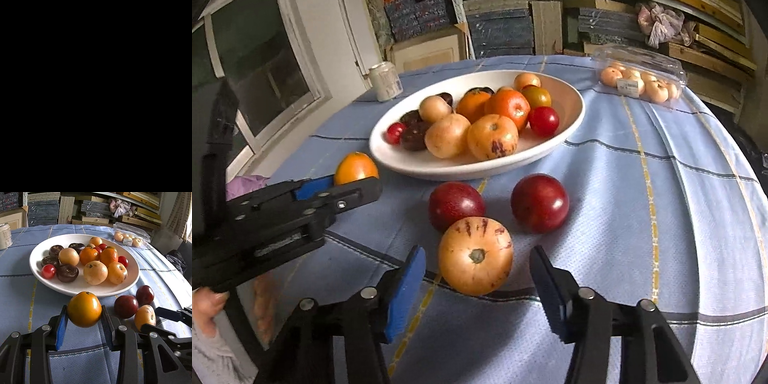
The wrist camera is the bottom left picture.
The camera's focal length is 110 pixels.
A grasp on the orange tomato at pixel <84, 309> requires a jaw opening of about 1.4 inches.
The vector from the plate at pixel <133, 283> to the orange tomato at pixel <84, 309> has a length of 4.8 inches.
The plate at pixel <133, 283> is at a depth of 7.0 inches.
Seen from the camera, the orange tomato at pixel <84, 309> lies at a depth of 3.9 inches.
